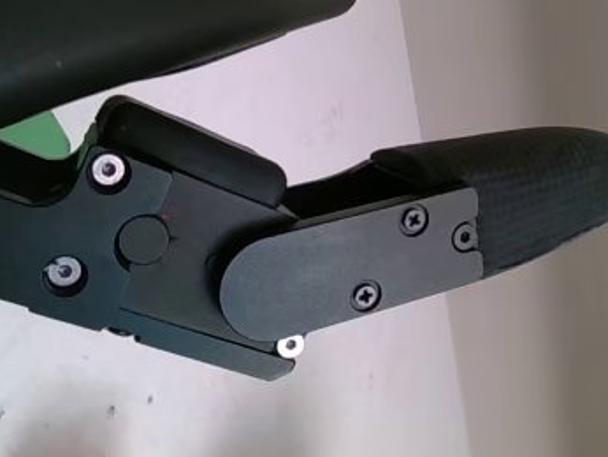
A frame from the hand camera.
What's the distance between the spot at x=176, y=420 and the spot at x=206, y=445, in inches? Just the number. 1.1
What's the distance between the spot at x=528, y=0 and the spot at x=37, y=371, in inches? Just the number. 19.0
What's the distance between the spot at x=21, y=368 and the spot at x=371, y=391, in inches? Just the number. 12.3
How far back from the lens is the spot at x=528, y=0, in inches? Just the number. 21.8
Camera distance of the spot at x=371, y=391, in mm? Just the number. 498
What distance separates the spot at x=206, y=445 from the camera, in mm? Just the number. 321
